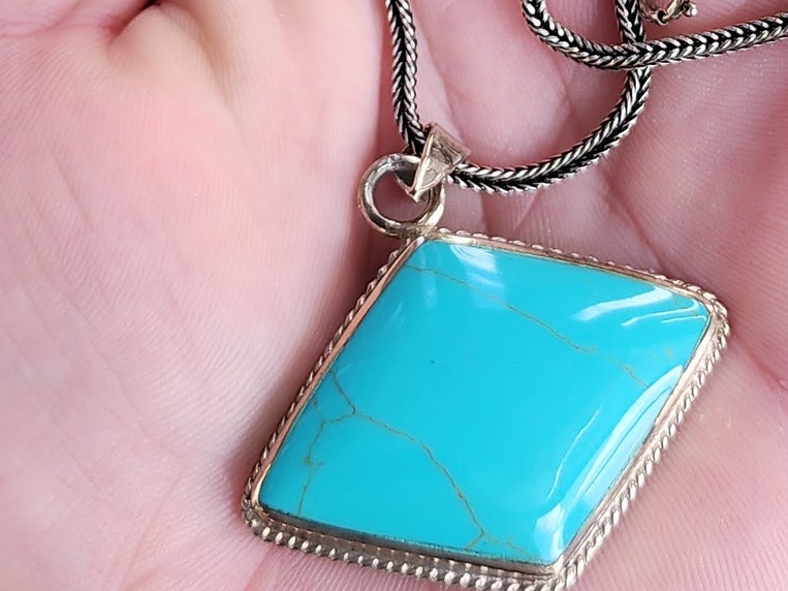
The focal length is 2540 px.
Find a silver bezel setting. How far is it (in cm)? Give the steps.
Pixel: (480, 566)
Endpoints: (263, 540), (723, 322)
Apparent span = sqrt((723 - 263)**2 + (540 - 322)**2) = 509 px
Physical span ~ 4.7 cm
Distance = focal length * physical span / apparent span = 2540 * 4.7 / 509 = 23.5 cm
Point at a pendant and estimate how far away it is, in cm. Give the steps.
Pixel: (486, 412)
Endpoints: (250, 521), (717, 304)
Apparent span = sqrt((717 - 250)**2 + (521 - 304)**2) = 515 px
Physical span ~ 4.9 cm
Distance = focal length * physical span / apparent span = 2540 * 4.9 / 515 = 24.2 cm
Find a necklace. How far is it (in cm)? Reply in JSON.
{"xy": [589, 351], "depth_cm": 24.2}
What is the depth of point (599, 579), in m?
0.238
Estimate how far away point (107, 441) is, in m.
0.240
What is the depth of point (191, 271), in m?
0.244
